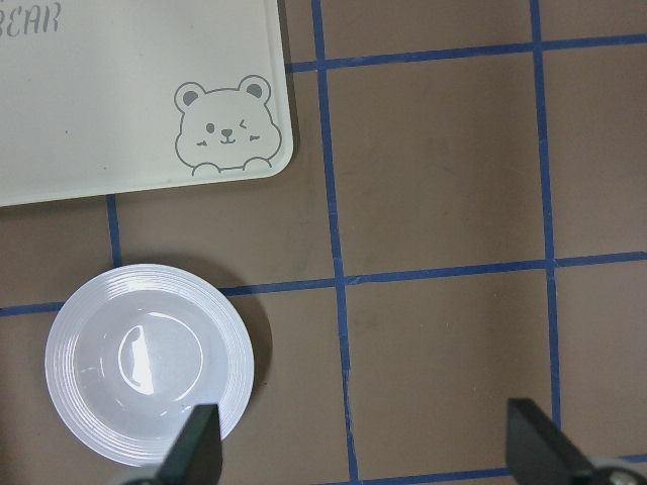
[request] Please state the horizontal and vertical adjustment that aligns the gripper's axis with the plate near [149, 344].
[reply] left 0.211 m and down 0.096 m
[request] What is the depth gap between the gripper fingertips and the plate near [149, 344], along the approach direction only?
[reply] ~0.358 m
